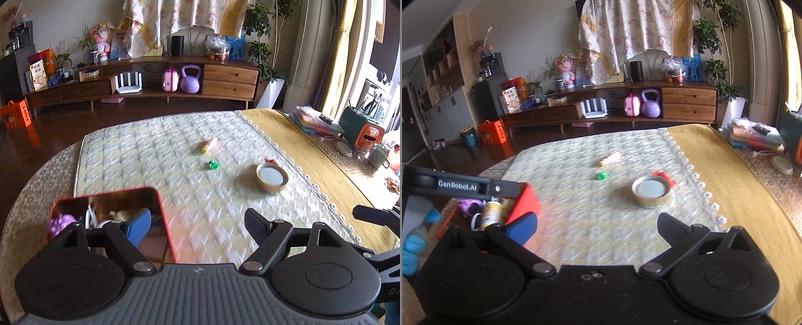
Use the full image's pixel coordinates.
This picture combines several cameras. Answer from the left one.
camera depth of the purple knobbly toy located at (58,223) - 0.19 m.
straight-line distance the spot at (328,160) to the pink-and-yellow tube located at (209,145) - 0.38 m.
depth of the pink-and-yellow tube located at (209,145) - 0.45 m.
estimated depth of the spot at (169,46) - 1.52 m.
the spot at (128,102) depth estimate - 1.77 m.
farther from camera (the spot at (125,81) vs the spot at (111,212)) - The spot at (125,81).
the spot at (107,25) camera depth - 1.25 m.
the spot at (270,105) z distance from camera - 1.71 m.
